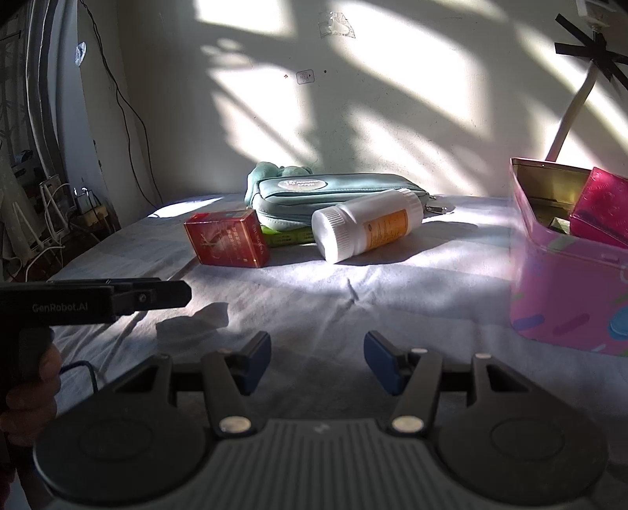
Tell me the distance from the viewpoint to pixel (346, 21). Report lengths in meters. Round it. Return JSON.
=> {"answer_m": 0.34}
distance from camera to pixel (157, 136) in meters? Round it. Return JSON.
=> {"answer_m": 0.64}
which of pixel (192, 105) and pixel (420, 57) does the camera see from farther away
Return JSON.
=> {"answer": "pixel (192, 105)"}
